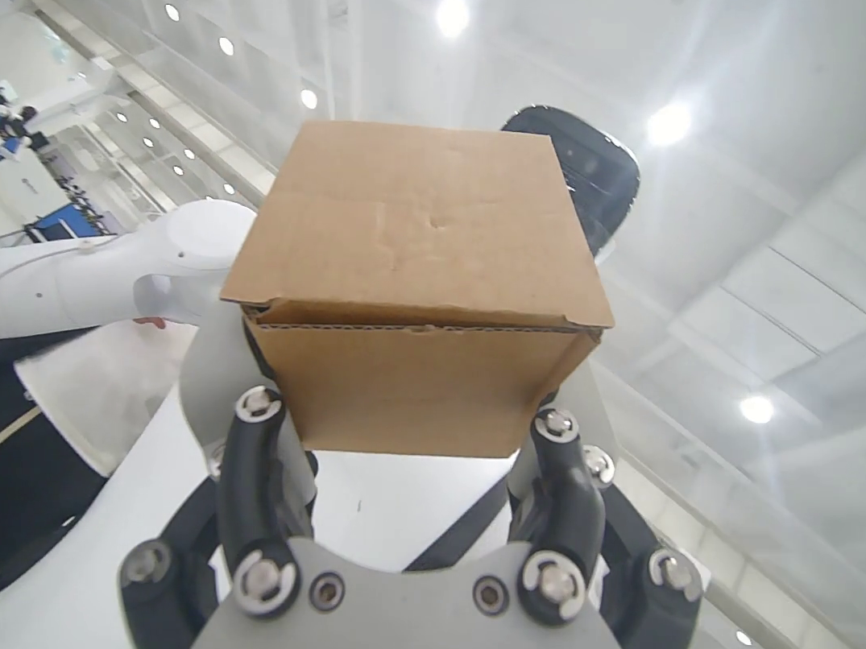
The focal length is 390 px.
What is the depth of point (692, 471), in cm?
410.2
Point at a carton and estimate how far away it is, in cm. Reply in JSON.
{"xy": [420, 249], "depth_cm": 8.9}
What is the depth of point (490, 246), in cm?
9.1
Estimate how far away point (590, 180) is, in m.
0.332
